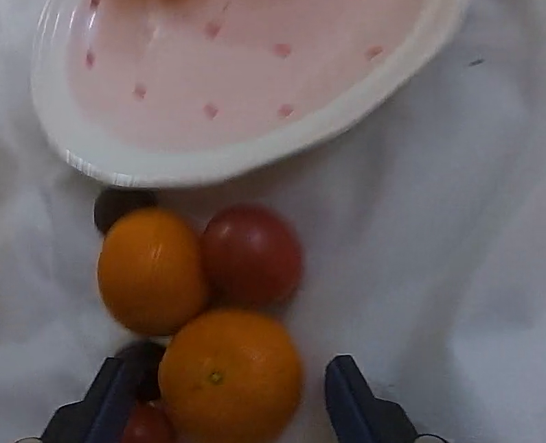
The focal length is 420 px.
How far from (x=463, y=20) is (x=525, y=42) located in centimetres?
2.4

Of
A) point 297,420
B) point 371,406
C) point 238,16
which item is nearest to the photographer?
point 371,406

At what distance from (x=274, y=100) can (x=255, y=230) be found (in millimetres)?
52

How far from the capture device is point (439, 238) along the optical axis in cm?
11.7

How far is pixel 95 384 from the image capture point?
0.096m

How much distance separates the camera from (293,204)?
0.455ft

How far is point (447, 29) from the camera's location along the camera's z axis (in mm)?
102

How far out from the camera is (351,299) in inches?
4.95

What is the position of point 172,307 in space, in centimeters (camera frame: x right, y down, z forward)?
(-3.0, 2.6, 12.3)

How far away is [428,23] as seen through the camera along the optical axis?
4.32 inches

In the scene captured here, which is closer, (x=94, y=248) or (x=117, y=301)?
(x=117, y=301)

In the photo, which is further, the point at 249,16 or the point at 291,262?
the point at 249,16

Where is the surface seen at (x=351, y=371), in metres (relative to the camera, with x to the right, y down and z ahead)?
(0.021, 0.038, 0.102)

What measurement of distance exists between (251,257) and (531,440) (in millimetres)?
94

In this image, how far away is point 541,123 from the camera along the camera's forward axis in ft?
0.339

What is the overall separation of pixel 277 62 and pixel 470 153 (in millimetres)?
78

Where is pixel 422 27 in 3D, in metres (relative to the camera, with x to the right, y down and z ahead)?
(0.045, -0.058, 0.111)

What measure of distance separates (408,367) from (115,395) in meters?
0.081

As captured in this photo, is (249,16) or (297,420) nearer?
(297,420)

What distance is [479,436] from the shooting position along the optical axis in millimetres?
88

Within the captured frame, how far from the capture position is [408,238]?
0.399ft

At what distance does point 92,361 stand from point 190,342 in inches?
2.48

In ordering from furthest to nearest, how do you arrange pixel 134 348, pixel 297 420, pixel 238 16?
pixel 238 16, pixel 134 348, pixel 297 420
